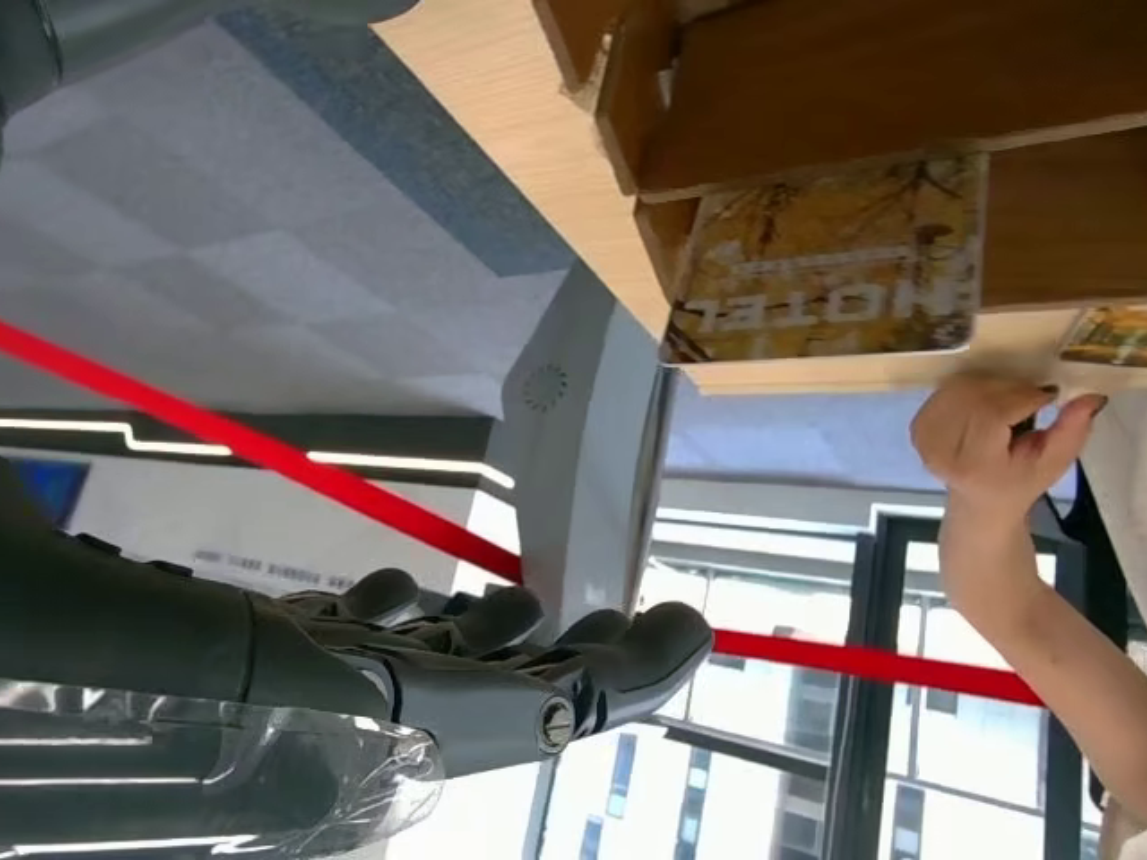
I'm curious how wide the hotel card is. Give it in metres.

~0.054 m

